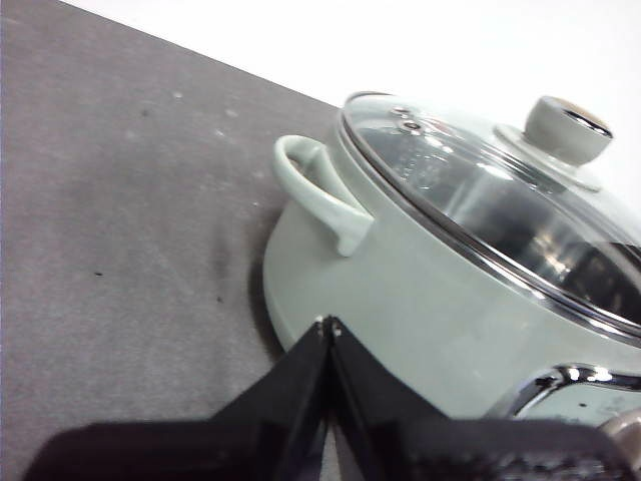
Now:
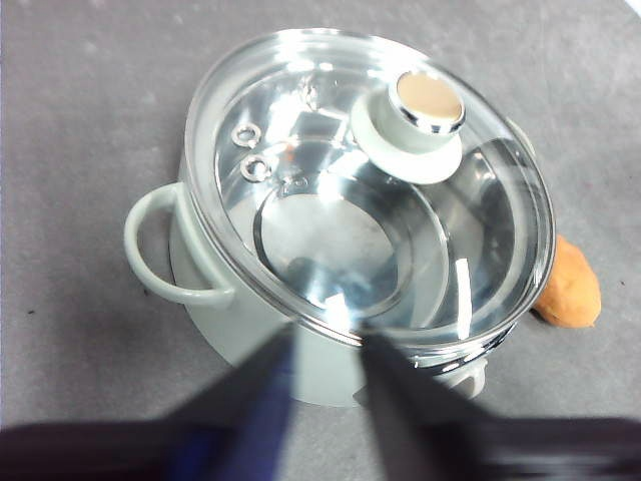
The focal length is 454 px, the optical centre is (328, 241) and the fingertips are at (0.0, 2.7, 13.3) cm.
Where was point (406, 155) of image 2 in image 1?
[555, 160]
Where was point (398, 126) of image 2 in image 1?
[557, 123]
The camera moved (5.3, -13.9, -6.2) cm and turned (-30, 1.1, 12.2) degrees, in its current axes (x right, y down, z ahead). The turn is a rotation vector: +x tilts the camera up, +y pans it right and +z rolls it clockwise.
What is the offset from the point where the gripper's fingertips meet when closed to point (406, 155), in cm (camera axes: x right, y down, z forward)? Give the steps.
Same point in image 1: (555, 160)
Lens distortion: small
Corrected for the turn = (555, 160) rotated by (30, -1.1, -12.2) degrees = (556, -206)
Parallax in y = -206 - 155 = -361 px
Pixels from centre = -206 - 241 = -447 px
Depth = (focal length · move down - pixels from centre · move ahead) / parallax = (454 · (-13.9) - (-447) · (-6.2)) / (-361) = (-6310.6 - 2771.4) / (-361) = -9082 / (-361) = 25.2 cm
Right of the camera = (x - centre x) · depth / focal length = (406 - 328) · 25.2 / 454 = 4.3 cm
Down from the camera = (y - centre y) · depth / focal length = (155 - 241) · 25.2 / 454 = -4.8 cm
From the fingertips = (right, down, depth) - fingertips = (4.3, -4.8, 25.2) - (0.0, 2.7, 13.3) = (4.3, -7.5, 11.9) cm
Would the fingertips close on that exact spot? no
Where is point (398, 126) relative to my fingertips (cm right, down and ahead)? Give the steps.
Same point in image 1: (557, 123)
Lens distortion: small
Corrected for the turn = (557, 123) rotated by (30, -1.1, -12.2) degrees = (561, -276)
Parallax in y = -276 - 126 = -402 px
Pixels from centre = -276 - 241 = -517 px
Depth = (focal length · move down - pixels from centre · move ahead) / parallax = (454 · (-13.9) - (-517) · (-6.2)) / (-402) = (-6310.6 - 3205.4) / (-402) = -9516 / (-402) = 23.7 cm
Right of the camera = (x - centre x) · depth / focal length = (398 - 328) · 23.7 / 454 = 3.7 cm
Down from the camera = (y - centre y) · depth / focal length = (126 - 241) · 23.7 / 454 = -6.0 cm
From the fingertips = (right, down, depth) - fingertips = (3.7, -6.0, 23.7) - (0.0, 2.7, 13.3) = (3.7, -8.7, 10.4) cm
Would the fingertips close on that exact spot? no
